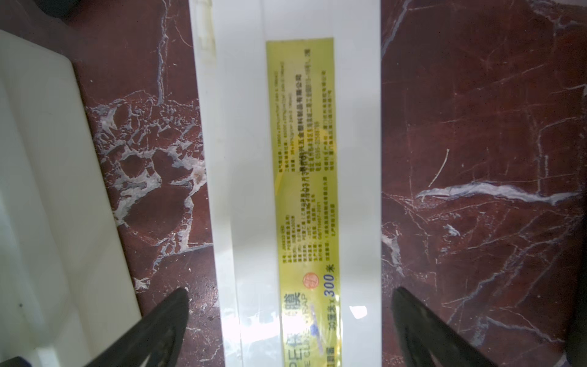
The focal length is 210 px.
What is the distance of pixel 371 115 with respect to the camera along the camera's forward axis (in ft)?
0.308

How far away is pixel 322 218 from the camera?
0.101 m

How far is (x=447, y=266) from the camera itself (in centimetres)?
19.4

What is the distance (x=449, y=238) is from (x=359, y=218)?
0.150 metres

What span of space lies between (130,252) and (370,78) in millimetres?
267

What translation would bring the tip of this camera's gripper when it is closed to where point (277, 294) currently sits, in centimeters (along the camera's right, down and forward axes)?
(-0.6, 0.4, 1.1)

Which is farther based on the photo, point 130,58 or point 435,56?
point 130,58

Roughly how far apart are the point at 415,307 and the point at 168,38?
25.3 cm

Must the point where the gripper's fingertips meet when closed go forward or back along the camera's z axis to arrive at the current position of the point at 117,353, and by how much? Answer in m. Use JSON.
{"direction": "back", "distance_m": 0.034}

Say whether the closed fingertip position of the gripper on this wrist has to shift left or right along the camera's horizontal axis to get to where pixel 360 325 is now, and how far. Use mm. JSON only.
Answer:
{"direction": "right", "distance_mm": 36}

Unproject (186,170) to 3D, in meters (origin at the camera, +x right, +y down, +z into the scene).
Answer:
(-0.100, -0.009, 0.202)

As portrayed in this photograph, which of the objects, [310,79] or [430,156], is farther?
[430,156]

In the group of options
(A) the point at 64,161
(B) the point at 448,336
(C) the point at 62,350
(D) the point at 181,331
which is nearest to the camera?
(B) the point at 448,336

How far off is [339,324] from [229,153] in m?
0.099

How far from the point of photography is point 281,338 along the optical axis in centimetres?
10.8

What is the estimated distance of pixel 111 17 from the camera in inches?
7.42

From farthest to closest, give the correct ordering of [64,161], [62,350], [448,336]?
1. [64,161]
2. [62,350]
3. [448,336]

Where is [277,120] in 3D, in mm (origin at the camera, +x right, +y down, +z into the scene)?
(-5, -26, 96)

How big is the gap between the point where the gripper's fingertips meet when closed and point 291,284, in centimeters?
1.0

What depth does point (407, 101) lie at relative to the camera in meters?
0.178

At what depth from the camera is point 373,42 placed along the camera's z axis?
9.1 centimetres

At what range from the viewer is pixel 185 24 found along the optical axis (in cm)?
18.4

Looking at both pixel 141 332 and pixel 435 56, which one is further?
pixel 435 56

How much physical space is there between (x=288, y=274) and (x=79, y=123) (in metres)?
0.237

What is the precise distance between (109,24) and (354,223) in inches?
10.43

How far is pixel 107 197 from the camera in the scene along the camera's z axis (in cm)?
21.1

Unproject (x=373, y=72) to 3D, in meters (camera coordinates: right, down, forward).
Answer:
(0.038, -0.045, 0.092)
